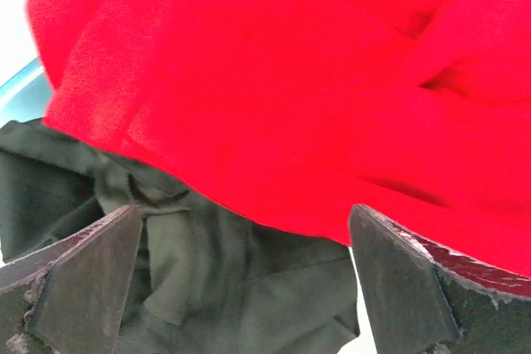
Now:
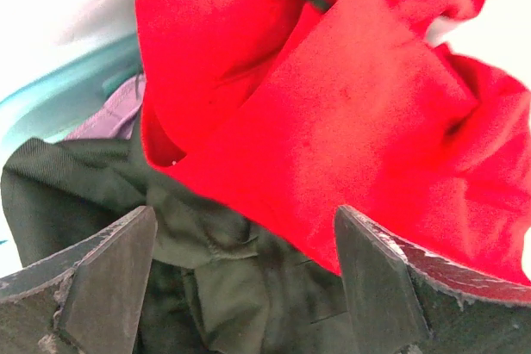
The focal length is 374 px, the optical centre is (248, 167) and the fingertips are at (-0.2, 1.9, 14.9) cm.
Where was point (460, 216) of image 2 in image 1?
[433, 140]
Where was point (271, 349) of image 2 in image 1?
[194, 305]
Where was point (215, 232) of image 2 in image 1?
[143, 187]
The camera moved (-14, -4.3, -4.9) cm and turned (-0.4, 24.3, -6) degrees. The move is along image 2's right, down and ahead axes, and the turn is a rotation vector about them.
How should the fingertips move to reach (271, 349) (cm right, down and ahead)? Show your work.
In image 1: (194, 305)
Lens distortion: small
With the camera's turn undone = (194, 305) rotated by (0.4, -24.3, 6) degrees = (-8, 310)
Disparity in x = -8 - 271 = -279 px
Pixels from centre = -8 - 248 = -256 px
Depth = (focal length · move right - pixels from centre · move ahead) / disparity = (374 · (-14) - (-256) · (-4.9)) / (-279) = (-5236 - 1254.4) / (-279) = -6490.4 / (-279) = 23.3 cm
Right of the camera = (x - centre x) · depth / focal length = (271 - 248) · 23.3 / 374 = 1.4 cm
Down from the camera = (y - centre y) · depth / focal length = (349 - 167) · 23.3 / 374 = 11.3 cm
From the fingertips = (right, down, depth) - fingertips = (1.4, 11.3, 23.3) - (-0.2, 1.9, 14.9) = (1.6, 9.4, 8.4) cm
Is that point where the fingertips would close? no
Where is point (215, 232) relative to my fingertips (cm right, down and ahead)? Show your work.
In image 1: (143, 187)
Lens distortion: small
With the camera's turn undone = (143, 187) rotated by (0.4, -24.3, 6) degrees = (-67, 165)
Disparity in x = -67 - 215 = -282 px
Pixels from centre = -67 - 248 = -315 px
Depth = (focal length · move right - pixels from centre · move ahead) / disparity = (374 · (-14) - (-315) · (-4.9)) / (-282) = (-5236 - 1543.5) / (-282) = -6779.5 / (-282) = 24.0 cm
Right of the camera = (x - centre x) · depth / focal length = (215 - 248) · 24.0 / 374 = -2.1 cm
Down from the camera = (y - centre y) · depth / focal length = (232 - 167) · 24.0 / 374 = 4.2 cm
From the fingertips = (right, down, depth) - fingertips = (-2.1, 4.2, 24.0) - (-0.2, 1.9, 14.9) = (-1.9, 2.3, 9.1) cm
Is that point where the fingertips would close? no
